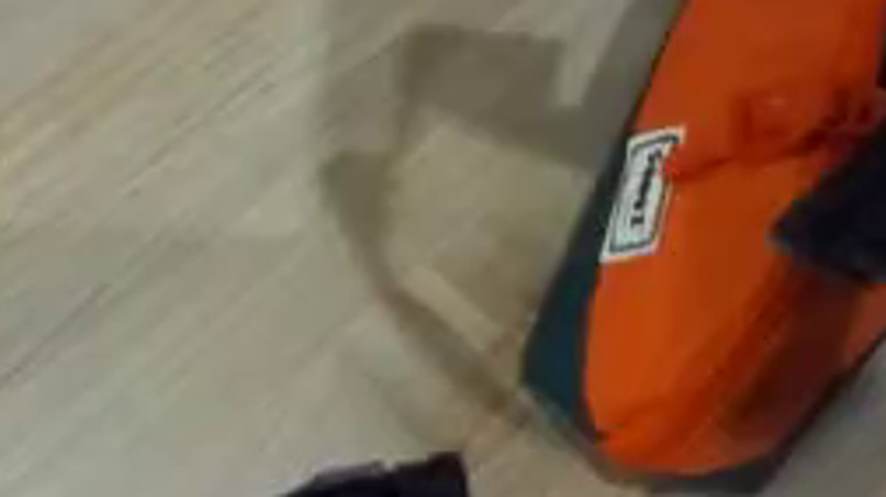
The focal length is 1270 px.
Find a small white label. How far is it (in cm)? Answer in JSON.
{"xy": [642, 194], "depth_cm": 33.6}
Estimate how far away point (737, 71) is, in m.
0.321
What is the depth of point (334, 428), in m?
0.350
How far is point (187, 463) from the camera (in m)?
0.342
